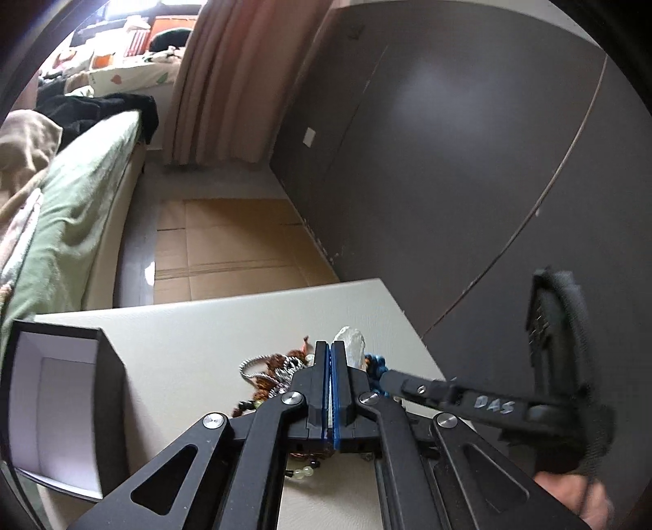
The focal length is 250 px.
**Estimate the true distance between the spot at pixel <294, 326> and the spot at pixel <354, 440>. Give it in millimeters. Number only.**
184

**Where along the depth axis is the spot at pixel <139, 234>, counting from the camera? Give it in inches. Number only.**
30.6

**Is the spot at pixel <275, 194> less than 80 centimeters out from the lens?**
No

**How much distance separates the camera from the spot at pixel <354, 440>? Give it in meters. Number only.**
0.066

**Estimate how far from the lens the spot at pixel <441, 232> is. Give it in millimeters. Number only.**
608

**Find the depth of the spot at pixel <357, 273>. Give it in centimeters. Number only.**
91.2

